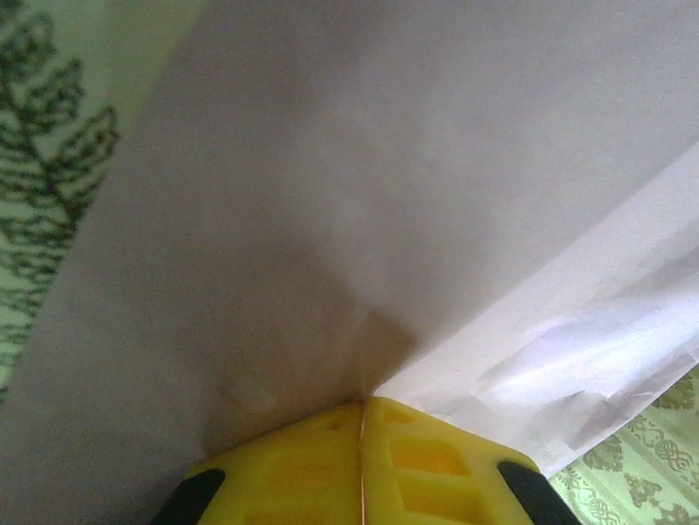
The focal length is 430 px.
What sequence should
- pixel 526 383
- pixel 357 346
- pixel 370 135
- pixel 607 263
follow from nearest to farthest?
1. pixel 370 135
2. pixel 357 346
3. pixel 607 263
4. pixel 526 383

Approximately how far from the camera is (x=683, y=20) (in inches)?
2.72

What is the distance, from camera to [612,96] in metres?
0.073

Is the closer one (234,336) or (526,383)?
(234,336)

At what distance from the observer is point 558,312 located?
0.378ft

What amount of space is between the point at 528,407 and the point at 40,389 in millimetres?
140

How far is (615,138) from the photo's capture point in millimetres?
81

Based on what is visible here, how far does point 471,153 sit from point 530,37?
0.64 inches

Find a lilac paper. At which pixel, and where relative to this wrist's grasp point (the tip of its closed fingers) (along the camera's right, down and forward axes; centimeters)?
(328, 197), offset (-0.5, -4.3, -4.1)

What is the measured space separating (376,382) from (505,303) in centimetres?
3.5

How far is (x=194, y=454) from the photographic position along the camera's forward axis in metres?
0.070

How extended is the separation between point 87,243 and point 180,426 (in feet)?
0.114

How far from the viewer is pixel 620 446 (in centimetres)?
65.2

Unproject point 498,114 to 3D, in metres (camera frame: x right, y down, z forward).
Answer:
(0.021, -0.021, 0.060)

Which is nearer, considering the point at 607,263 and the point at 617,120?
the point at 617,120

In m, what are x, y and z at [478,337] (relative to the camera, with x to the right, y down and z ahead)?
(0.030, 0.017, 0.100)

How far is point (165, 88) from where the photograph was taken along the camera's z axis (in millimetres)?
36

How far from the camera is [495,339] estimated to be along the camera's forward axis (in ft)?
0.345
